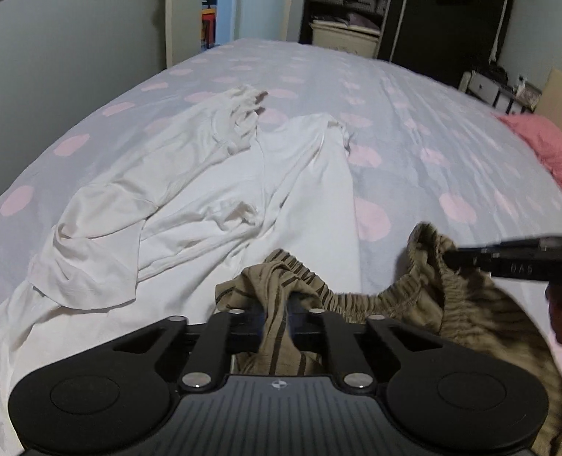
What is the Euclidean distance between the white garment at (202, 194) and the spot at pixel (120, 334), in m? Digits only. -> 0.152
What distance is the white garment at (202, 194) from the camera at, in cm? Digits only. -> 26.1
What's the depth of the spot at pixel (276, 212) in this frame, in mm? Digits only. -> 271
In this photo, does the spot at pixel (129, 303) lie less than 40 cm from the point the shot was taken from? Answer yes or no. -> Yes.
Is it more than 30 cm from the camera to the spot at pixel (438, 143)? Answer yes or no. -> Yes.
